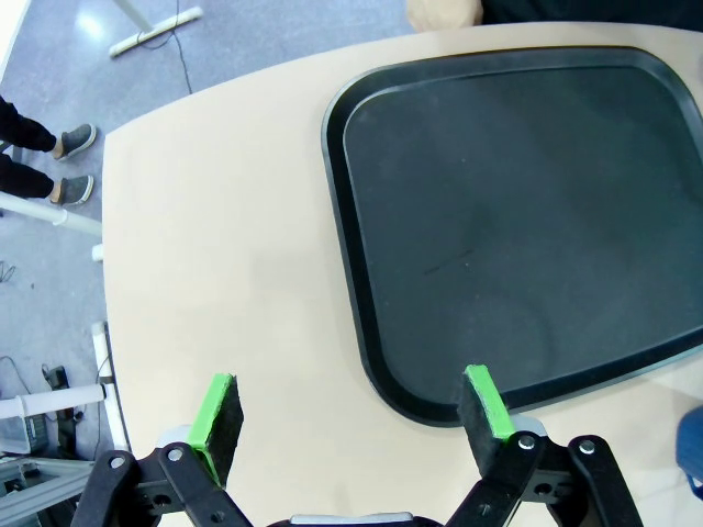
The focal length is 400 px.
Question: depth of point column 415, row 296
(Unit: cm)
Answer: approx. 26.5 cm

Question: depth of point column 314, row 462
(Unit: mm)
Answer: approx. 262 mm

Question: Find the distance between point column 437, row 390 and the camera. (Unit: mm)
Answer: approx. 255 mm

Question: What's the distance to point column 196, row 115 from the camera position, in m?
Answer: approx. 0.308 m

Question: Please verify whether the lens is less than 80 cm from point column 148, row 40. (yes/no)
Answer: no

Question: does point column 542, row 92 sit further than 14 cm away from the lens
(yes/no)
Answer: yes

